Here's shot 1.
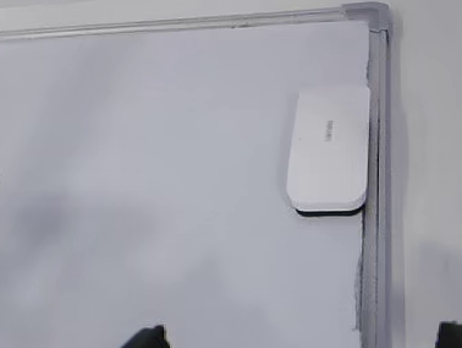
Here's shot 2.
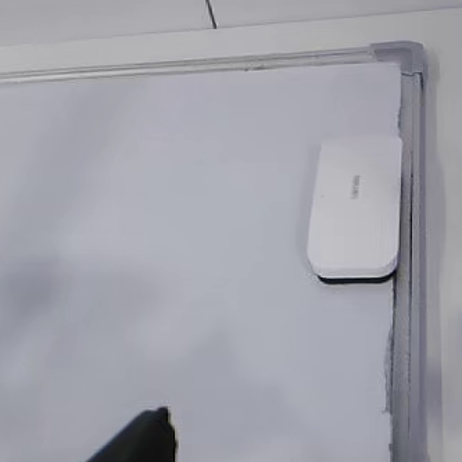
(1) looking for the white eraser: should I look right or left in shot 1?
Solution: Right
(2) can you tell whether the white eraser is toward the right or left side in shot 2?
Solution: Right
